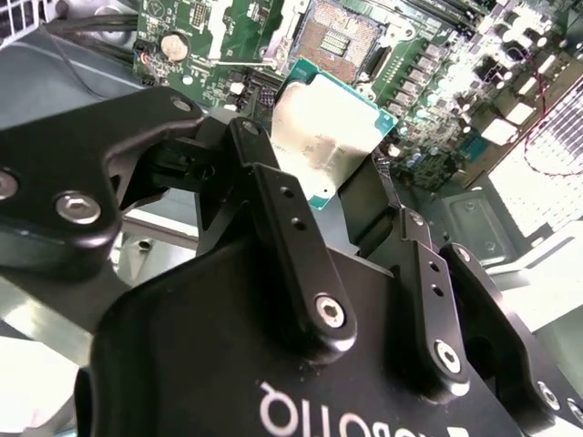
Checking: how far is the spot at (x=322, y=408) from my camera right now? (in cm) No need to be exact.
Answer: 6
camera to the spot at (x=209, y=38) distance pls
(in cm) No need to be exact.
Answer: 28
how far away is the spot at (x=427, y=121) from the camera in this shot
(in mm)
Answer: 317
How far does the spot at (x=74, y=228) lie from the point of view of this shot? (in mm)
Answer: 63
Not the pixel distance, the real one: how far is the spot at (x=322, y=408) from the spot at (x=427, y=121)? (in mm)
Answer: 304
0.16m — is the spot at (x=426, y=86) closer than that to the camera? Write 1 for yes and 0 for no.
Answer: 0
